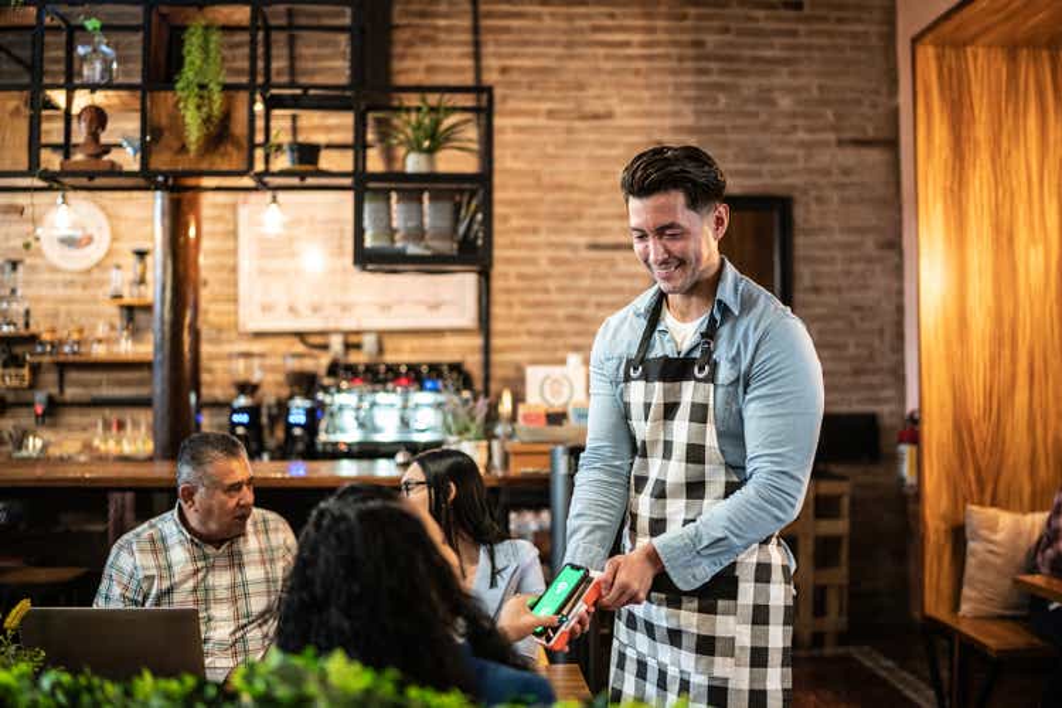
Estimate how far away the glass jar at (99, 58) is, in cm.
508.2
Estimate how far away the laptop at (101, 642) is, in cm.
201.4
